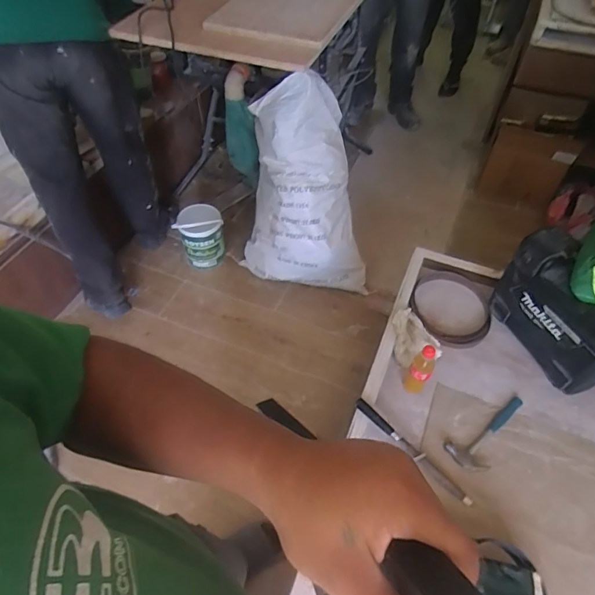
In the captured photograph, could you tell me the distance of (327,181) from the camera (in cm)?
151.7

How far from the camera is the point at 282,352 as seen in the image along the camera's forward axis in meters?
1.667

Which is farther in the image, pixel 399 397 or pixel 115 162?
pixel 115 162

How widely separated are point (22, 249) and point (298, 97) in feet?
3.387

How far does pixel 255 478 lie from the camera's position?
26.4 cm

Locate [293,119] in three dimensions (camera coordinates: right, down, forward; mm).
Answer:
(-12, -563, 1411)

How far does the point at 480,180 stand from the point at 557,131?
354 mm

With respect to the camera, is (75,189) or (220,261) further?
(220,261)

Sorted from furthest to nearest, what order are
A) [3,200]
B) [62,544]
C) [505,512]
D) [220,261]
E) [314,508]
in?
[220,261]
[3,200]
[505,512]
[314,508]
[62,544]

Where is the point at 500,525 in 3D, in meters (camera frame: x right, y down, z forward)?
(0.435, 0.488, 0.956)

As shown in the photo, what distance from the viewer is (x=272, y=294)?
5.699ft

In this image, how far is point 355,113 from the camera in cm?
230.9

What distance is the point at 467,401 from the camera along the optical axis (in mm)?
1107

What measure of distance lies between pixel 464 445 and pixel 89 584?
3.257 ft

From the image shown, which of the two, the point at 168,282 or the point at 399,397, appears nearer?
the point at 399,397

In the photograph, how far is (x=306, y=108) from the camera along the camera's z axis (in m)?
1.382

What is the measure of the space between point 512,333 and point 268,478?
3.652 feet

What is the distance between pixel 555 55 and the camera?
1516mm

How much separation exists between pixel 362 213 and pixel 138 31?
3.637 ft

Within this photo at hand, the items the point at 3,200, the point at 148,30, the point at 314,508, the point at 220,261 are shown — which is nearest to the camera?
the point at 314,508

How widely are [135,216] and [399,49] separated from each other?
5.132 feet

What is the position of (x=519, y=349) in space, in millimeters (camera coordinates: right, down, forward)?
(587, 137, 1179)

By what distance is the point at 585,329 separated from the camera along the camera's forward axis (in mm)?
987
